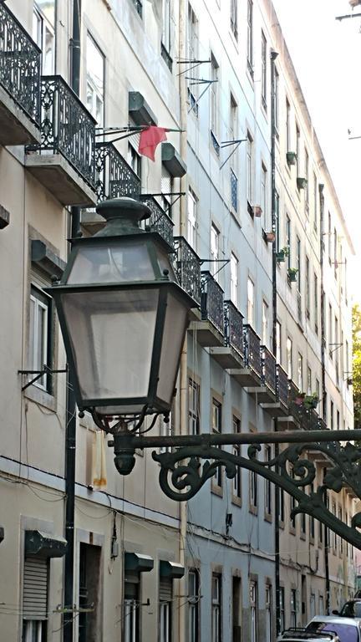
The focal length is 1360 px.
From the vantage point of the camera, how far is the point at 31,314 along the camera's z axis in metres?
14.8

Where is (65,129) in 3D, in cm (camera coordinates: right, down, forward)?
(-126, -209, 1486)

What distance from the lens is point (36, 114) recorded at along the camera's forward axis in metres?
14.2

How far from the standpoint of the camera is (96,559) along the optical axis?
56.9ft

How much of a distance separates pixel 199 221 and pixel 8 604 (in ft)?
40.0

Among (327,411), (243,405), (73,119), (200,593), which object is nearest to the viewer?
(73,119)

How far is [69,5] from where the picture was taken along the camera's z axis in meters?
16.3

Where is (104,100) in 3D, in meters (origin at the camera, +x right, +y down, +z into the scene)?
(-1.01, -2.95, 18.20)

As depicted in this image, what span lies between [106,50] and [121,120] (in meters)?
1.31

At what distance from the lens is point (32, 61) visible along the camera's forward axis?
45.0ft

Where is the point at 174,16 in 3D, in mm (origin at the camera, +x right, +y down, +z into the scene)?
(-107, -5217, 23234)

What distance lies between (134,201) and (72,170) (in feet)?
33.0

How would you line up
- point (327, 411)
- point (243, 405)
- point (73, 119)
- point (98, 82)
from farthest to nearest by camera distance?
point (327, 411), point (243, 405), point (98, 82), point (73, 119)

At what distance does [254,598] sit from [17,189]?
1782 centimetres

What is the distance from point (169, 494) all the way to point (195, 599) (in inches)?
740

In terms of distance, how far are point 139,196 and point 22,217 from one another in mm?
3997

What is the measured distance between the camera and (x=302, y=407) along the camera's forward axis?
3675 cm

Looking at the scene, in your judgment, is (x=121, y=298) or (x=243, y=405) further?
(x=243, y=405)

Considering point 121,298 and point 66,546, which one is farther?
point 66,546

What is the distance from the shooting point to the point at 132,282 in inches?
174

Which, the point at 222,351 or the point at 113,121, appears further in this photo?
the point at 222,351

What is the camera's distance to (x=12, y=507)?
45.0ft

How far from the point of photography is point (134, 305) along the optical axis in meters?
4.46
